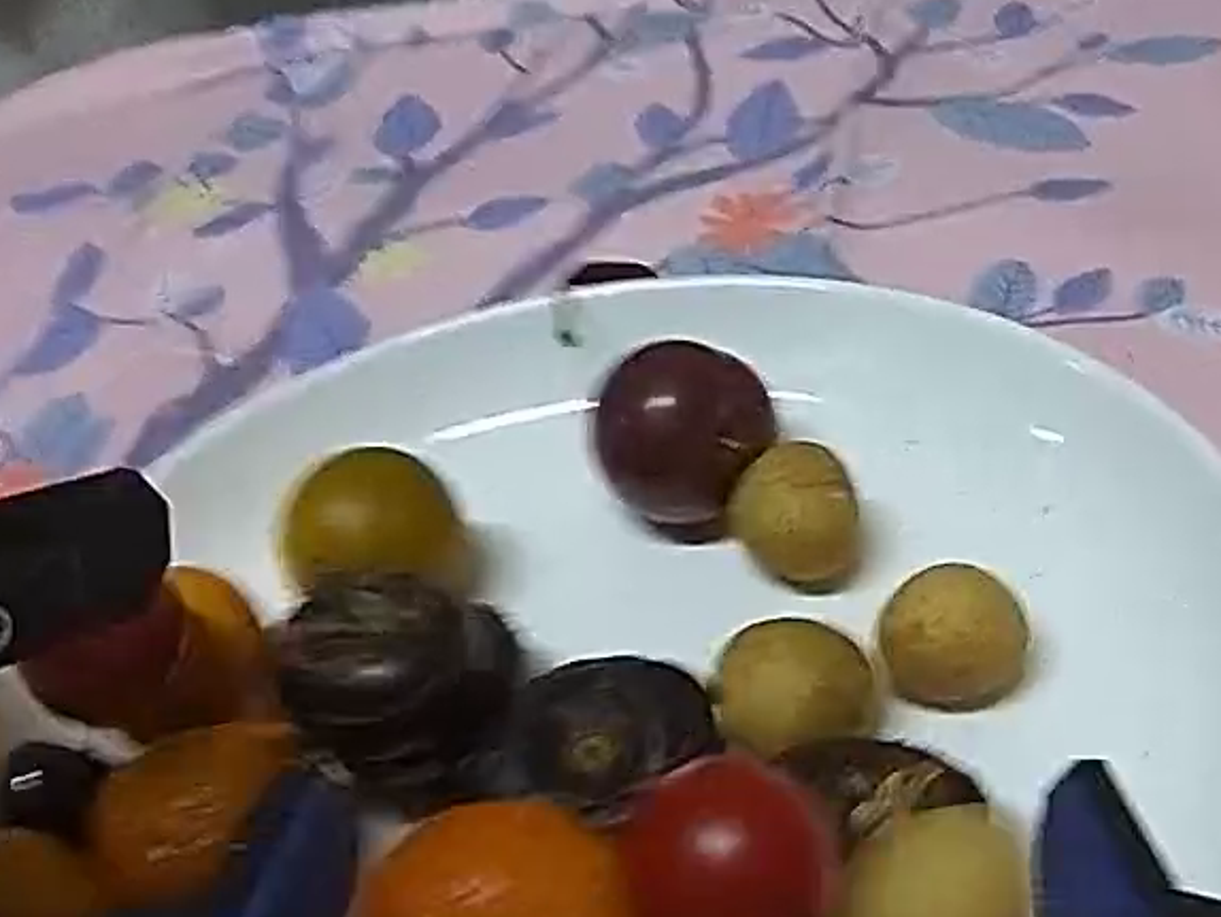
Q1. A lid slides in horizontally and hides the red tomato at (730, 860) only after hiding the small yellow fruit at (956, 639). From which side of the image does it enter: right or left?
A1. right

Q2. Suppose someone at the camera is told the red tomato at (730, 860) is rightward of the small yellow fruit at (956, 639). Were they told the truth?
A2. no

